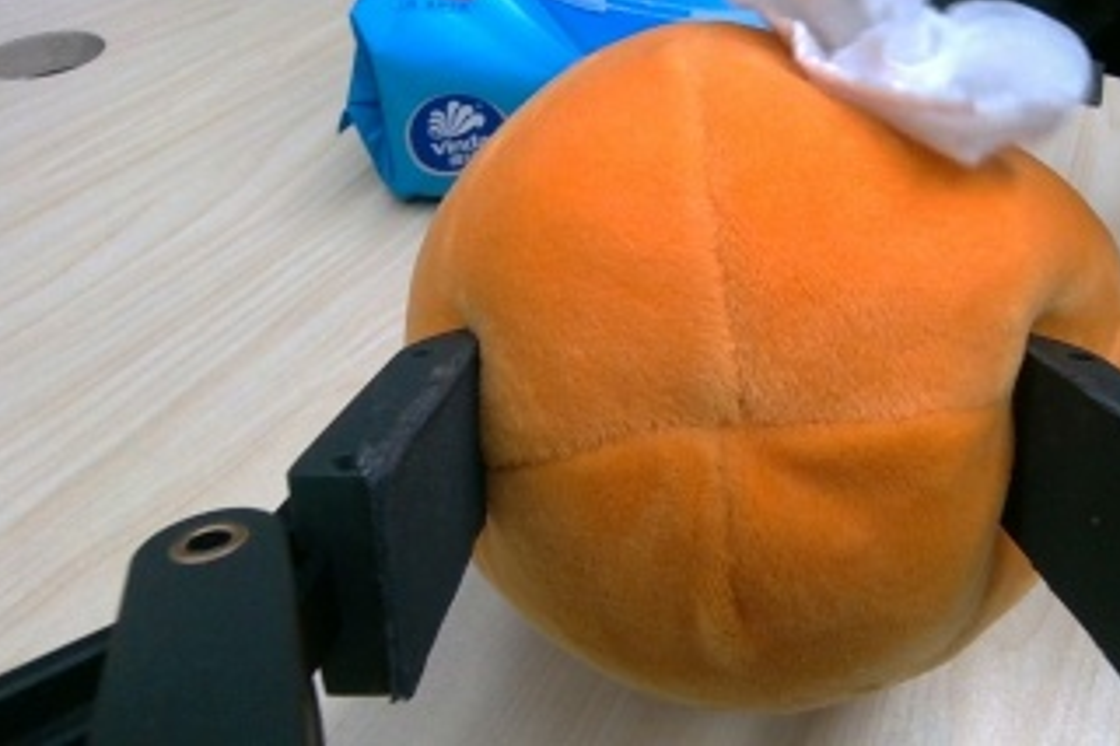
With the origin at the blue wipes pack and x increasing to the right in the image, is the wipe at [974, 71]'s x coordinate negative or positive?
=> Positive.
Drag the orange plush horizontally toward the nearest side edge of the frame. Which of its sides is at the front, right or left?
=> Right.
A helper must lay a rope straight from the camera to one object. Which requires the longest rope, the blue wipes pack or the wipe?
=> The blue wipes pack.
Cutting the print down the middle and keeping only the left piece, would you still have most of the orange plush?
=> No.
With the photo rotated by one half turn, is the blue wipes pack to the right or left of the wipe?
=> Right.
In top-left-origin pixel coordinates, would checking whether the y of the orange plush exceeds the y of the blue wipes pack return true?
=> Yes.
